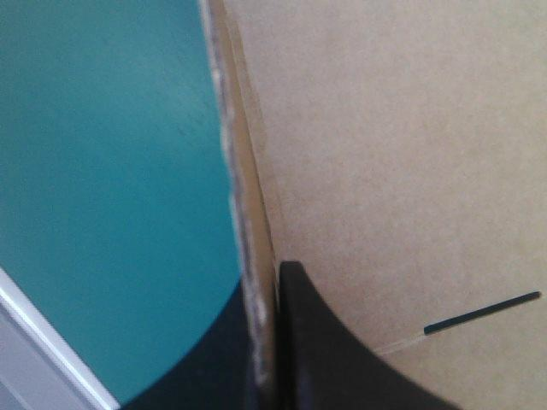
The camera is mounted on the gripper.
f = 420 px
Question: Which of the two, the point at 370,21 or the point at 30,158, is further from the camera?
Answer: The point at 30,158.

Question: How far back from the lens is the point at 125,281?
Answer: 36.3 centimeters.

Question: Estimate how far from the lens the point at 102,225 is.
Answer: 35.7 centimeters.

